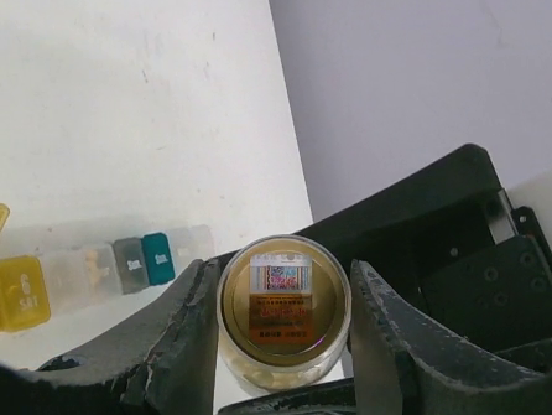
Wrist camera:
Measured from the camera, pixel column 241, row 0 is 0.650 m away.
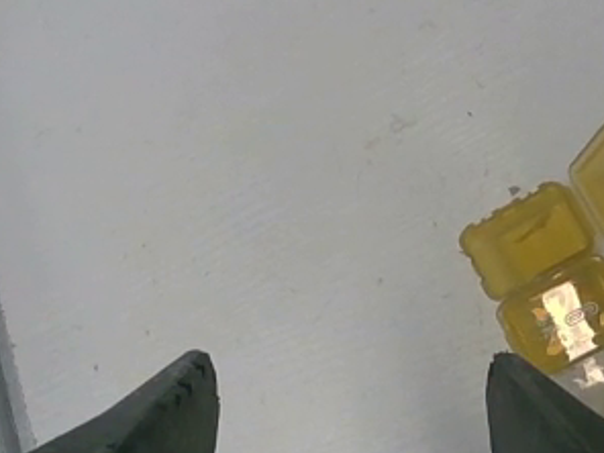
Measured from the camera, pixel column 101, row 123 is 0.374 m away.
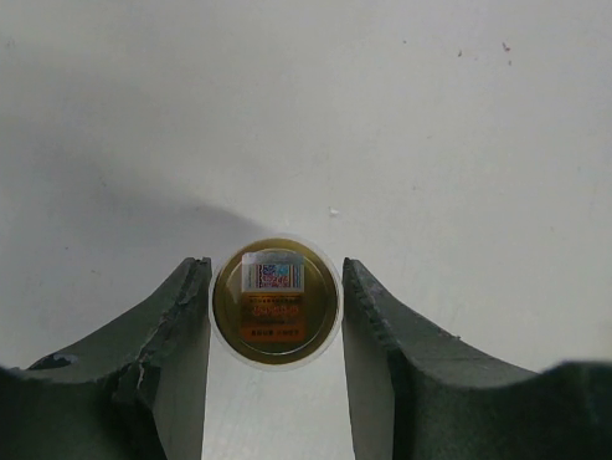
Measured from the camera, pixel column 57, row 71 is 0.164 m away.
